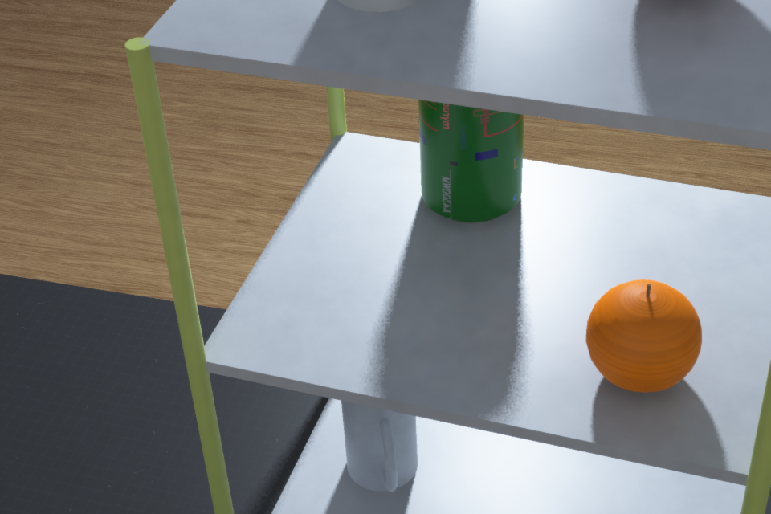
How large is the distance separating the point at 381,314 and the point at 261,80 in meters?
2.19

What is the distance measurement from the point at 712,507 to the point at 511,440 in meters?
0.20

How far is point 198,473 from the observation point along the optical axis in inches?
49.98

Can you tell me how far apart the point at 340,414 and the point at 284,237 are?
0.900 feet

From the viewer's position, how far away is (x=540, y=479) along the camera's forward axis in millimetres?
1232

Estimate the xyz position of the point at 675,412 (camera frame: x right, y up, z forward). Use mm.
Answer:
(201, -107, 925)

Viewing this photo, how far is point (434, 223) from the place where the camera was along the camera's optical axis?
43.27 inches

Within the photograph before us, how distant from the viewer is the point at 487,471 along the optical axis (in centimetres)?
124.1

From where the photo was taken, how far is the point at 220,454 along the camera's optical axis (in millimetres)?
1047

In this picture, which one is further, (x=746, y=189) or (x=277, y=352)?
(x=746, y=189)

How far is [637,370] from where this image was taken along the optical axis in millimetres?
901

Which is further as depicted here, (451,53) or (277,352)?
(277,352)

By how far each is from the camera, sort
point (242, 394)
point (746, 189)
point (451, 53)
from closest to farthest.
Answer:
1. point (451, 53)
2. point (242, 394)
3. point (746, 189)

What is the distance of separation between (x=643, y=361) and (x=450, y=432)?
1.351ft

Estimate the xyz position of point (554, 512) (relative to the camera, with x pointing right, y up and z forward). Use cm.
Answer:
(15.2, -23.0, 120.1)

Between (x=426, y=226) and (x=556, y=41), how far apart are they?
12.77 inches

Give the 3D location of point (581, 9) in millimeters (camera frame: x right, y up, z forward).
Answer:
(121, 153, 826)

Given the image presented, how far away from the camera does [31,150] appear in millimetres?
2952

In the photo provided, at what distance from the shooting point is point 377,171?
115.9cm

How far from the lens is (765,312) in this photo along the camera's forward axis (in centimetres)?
100.0

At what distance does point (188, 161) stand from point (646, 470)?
1.83 metres

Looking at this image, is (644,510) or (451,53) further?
(644,510)

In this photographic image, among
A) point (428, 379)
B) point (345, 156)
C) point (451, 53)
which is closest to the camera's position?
point (451, 53)
